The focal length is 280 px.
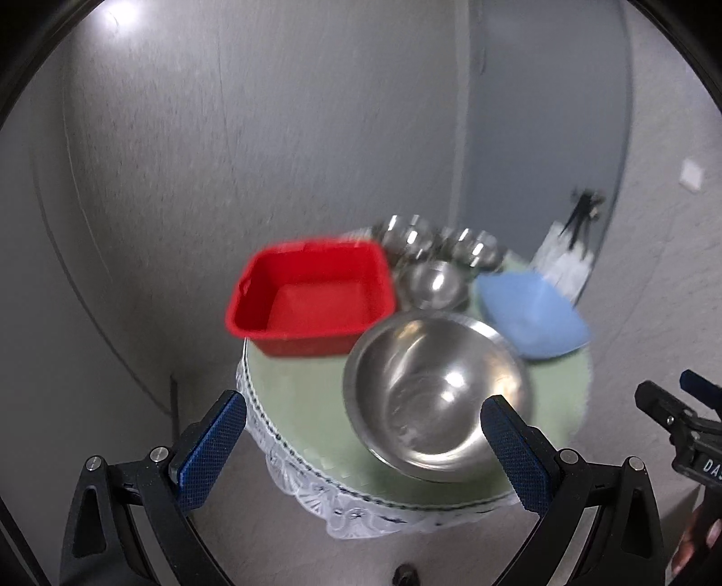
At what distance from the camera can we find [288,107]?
88.0 cm

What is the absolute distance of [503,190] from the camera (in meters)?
1.25

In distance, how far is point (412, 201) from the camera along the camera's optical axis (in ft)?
4.76

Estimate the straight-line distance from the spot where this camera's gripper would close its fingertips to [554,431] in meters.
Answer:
0.41

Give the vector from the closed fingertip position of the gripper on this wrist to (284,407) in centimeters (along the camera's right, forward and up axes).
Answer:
(-11.0, 27.1, -10.0)

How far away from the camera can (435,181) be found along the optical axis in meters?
1.44

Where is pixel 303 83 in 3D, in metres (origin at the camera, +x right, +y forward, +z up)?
(-0.220, 0.832, 0.921)

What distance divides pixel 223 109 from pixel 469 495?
1.29m

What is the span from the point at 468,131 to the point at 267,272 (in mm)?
1413

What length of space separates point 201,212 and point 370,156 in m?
0.79

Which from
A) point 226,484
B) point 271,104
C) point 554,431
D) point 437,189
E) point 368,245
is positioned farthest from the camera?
point 437,189

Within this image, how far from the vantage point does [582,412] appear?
14.24 inches

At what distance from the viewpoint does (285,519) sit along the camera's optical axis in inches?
40.41

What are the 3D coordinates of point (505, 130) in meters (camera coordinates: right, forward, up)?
(0.721, 1.048, 0.918)

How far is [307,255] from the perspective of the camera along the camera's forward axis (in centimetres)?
58.0

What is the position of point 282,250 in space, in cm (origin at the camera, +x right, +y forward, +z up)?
(-15.9, 57.0, 13.7)

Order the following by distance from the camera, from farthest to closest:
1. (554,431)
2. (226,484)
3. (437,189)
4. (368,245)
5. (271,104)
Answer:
1. (437,189)
2. (226,484)
3. (271,104)
4. (368,245)
5. (554,431)

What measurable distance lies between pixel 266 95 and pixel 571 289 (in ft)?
4.79

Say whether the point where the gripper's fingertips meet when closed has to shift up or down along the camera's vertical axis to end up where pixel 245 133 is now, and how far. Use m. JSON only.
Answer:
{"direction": "up", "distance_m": 0.745}

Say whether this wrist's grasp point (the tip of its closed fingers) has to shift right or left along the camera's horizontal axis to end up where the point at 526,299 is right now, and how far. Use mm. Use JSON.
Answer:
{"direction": "right", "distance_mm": 351}

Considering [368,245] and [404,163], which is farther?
[404,163]

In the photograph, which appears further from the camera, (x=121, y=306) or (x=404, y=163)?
(x=404, y=163)

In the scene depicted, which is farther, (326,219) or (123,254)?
(326,219)

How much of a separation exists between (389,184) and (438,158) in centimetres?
34.2

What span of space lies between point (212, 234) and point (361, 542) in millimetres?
1480

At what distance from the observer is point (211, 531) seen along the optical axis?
3.080 ft

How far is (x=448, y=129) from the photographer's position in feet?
4.09
